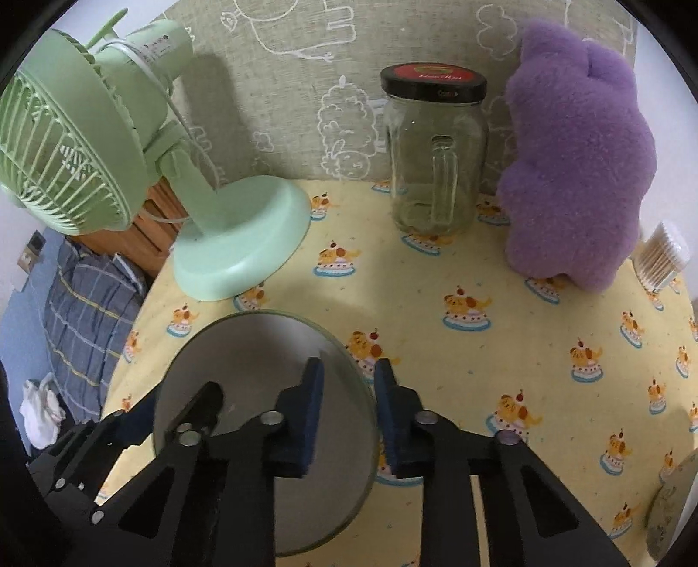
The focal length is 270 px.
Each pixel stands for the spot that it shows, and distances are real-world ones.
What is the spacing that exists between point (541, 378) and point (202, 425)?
8.55 inches

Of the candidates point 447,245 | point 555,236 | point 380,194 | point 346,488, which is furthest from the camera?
point 380,194

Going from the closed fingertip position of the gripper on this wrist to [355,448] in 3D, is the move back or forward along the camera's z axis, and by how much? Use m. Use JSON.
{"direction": "back", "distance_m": 0.027}

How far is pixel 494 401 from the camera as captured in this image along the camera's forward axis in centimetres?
15.3

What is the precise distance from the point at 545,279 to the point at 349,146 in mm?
236

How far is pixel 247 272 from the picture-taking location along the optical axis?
232 millimetres

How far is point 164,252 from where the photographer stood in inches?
21.45

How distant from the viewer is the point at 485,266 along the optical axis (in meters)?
0.204

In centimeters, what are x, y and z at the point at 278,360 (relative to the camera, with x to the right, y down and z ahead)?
(-3.7, 3.3, 14.1)

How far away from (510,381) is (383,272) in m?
0.131

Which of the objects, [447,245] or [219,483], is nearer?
[219,483]

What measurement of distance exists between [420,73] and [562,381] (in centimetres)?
23.4

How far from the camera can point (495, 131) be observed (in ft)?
0.623

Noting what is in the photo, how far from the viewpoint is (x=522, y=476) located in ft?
0.158

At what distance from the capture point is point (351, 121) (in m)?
0.229

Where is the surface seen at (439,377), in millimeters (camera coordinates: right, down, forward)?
(62, 53, 169)

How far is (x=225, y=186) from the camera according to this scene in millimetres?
297

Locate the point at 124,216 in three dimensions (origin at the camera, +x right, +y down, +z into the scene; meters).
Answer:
(-0.146, -0.054, 0.126)

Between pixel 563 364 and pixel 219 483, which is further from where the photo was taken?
pixel 563 364

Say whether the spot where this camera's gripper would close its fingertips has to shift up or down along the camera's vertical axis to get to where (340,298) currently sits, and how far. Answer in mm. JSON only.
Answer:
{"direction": "up", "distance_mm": 36}

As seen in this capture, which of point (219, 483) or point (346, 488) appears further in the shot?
point (346, 488)

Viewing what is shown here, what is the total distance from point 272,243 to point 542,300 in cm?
24.2

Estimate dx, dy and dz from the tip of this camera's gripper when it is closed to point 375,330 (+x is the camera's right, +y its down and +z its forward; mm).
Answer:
(20, -14, 65)

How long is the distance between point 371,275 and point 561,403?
0.185 metres

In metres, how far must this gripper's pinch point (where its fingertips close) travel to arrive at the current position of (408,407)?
0.048

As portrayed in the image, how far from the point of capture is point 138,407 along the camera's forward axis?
0.108m

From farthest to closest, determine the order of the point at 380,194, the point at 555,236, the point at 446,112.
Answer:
the point at 380,194 > the point at 555,236 > the point at 446,112
